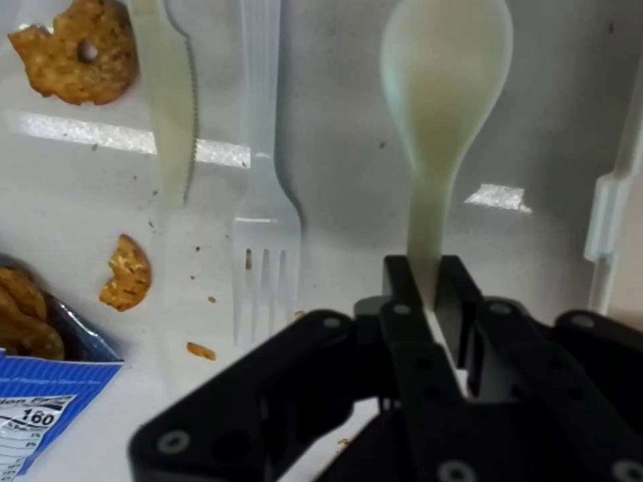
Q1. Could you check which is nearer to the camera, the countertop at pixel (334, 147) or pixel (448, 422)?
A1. pixel (448, 422)

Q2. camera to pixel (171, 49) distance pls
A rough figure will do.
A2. approx. 169mm

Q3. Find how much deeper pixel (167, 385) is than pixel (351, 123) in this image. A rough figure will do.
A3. approx. 45mm

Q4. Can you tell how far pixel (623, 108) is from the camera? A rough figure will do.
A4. approx. 176mm

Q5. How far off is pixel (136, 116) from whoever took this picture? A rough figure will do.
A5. approx. 179mm

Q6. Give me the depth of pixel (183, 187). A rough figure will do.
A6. approx. 189mm

